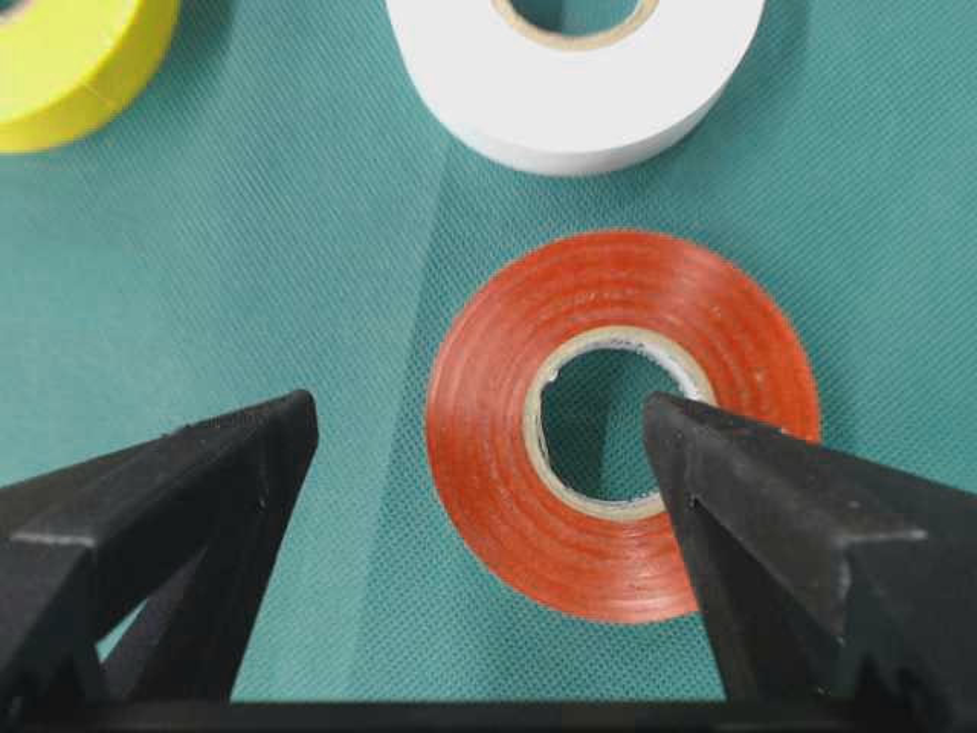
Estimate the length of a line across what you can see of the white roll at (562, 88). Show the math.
True size ≈ 6.1 cm
Edge pixels: (415, 88), (724, 88)
Size in the image = 724 - 415 = 309 px
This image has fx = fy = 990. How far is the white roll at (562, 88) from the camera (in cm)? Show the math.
Distance from the camera = focal length * true size / size in the image = 990 * 6.1 / 309 = 19.5 cm
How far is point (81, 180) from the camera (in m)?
0.21
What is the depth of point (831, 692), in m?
0.11
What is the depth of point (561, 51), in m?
0.19
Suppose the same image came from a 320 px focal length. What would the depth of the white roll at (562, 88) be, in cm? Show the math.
Distance from the camera = focal length * true size / size in the image = 320 * 6.1 / 309 = 6.3 cm
